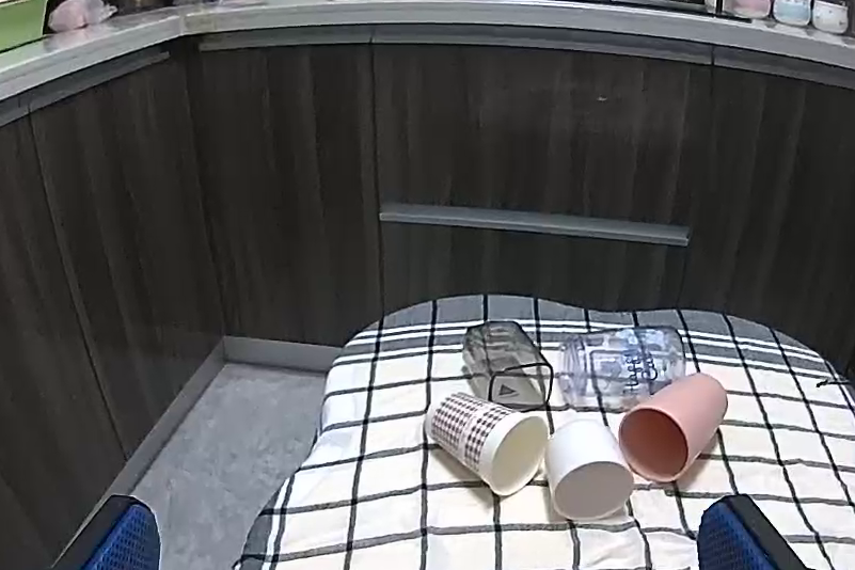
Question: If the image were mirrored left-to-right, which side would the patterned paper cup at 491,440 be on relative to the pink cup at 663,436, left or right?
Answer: right

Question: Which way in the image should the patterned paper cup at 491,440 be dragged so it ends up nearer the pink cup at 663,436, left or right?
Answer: right

